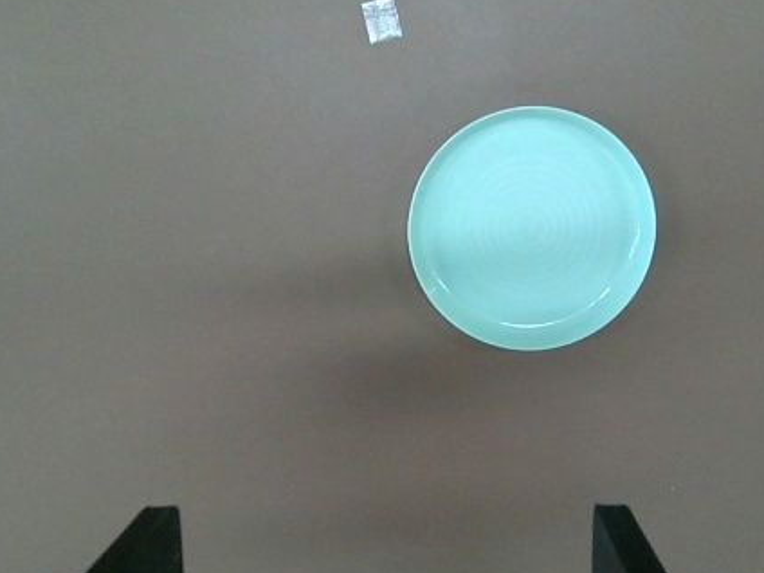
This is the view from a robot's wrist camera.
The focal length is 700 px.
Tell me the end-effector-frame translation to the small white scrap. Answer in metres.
0.028 m to the left, then 0.207 m up, then 0.359 m forward
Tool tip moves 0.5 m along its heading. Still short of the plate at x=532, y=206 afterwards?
Nope
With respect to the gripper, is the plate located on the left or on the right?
Right
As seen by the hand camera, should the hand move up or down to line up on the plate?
Up
